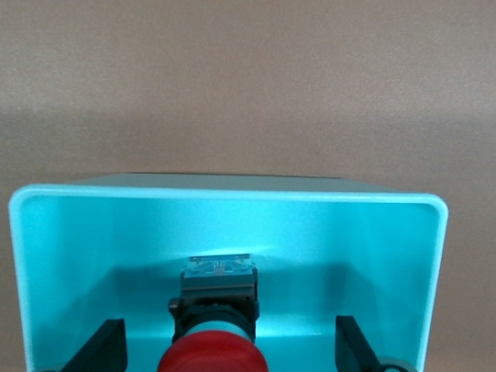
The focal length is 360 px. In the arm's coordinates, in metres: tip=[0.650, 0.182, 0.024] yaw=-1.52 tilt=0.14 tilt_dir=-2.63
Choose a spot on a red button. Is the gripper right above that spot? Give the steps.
Red button: at (214, 368)
Where the gripper would land: (232, 325)
Gap right in the image: about -0.006 m
Gap up in the image: about 0.012 m (as if seen from straight overhead; perspective puts the point's pixel below the landing spot)
Image right, in the arm's axes = (cos(yaw), sin(yaw)) = (cos(-1.52), sin(-1.52)) = (0.051, -0.999)
Image up, in the arm's axes = (-sin(yaw), cos(yaw)) = (0.999, 0.051)
Move = gap right * image right + gap up * image up = -0.006 * (0.051, -0.999) + 0.012 * (0.999, 0.051) = (0.012, 0.007) m
Target = tip + move = (0.650, 0.182) + (0.012, 0.007) = (0.662, 0.189) m
Distance to move = sqrt(0.012^2 + 0.007^2) = 0.014 m
Lined up (within 0.02 m)? 0.014 < 0.02, so yes
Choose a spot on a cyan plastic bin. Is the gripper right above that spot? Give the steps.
Cyan plastic bin: at (104, 244)
Where the gripper would land: (232, 325)
Gap right in the image: about -0.065 m
Gap up in the image: about 0.031 m
Image right, in the arm's axes = (cos(yaw), sin(yaw)) = (cos(-1.52), sin(-1.52)) = (0.051, -0.999)
Image up, in the arm's axes = (-sin(yaw), cos(yaw)) = (0.999, 0.051)
Move = gap right * image right + gap up * image up = -0.065 * (0.051, -0.999) + 0.031 * (0.999, 0.051) = (0.028, 0.067) m
Target = tip + move = (0.650, 0.182) + (0.028, 0.067) = (0.678, 0.249) m
Distance to move = sqrt(0.028^2 + 0.067^2) = 0.073 m
Lined up (within 0.02 m)? 0.073 >= 0.02, so no
